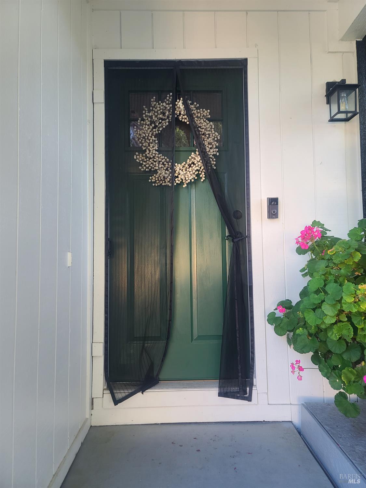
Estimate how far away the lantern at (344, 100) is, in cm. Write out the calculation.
Edge pixels: (342, 79), (342, 122)
True size ≈ 25.8 cm
Apparent size = 122 - 79 = 43 px
Focal length ≈ 350 px
Depth = focal length · true size / apparent size = 350 · 25.8 / 43 = 210.0 cm
